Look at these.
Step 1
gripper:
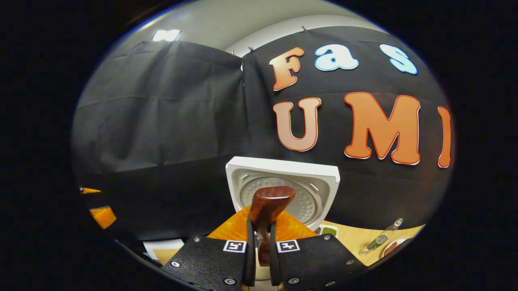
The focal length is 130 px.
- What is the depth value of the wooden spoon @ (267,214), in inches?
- The wooden spoon @ (267,214) sits about 3.4 in away.
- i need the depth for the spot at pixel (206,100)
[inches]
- Somewhere near 29.0 in.
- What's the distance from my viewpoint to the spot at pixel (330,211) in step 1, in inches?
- It's 20.4 in away.
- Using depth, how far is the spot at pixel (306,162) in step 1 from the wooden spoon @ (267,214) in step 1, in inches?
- Approximately 22.8 in.
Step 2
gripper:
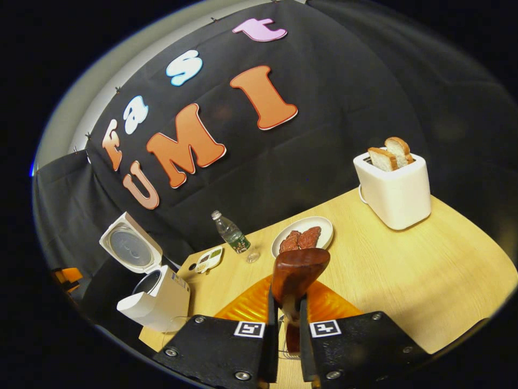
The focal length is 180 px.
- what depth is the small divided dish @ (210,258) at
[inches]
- 27.9 in or so.
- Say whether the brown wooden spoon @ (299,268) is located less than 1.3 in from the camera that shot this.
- No.
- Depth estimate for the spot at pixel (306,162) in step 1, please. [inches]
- Close to 24.3 in.
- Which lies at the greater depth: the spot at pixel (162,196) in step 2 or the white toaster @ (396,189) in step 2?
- The more distant is the spot at pixel (162,196) in step 2.
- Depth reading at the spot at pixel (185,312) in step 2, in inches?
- Roughly 15.1 in from the viewpoint.
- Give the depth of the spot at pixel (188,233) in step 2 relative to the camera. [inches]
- 35.3 in from the camera.
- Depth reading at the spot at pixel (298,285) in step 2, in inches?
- Its depth is about 3.3 in.
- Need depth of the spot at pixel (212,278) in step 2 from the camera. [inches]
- The camera is 22.5 in from the spot at pixel (212,278) in step 2.
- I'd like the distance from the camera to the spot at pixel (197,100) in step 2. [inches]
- The camera is 23.1 in from the spot at pixel (197,100) in step 2.
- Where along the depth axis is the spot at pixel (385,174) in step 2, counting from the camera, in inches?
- The depth is 9.8 in.
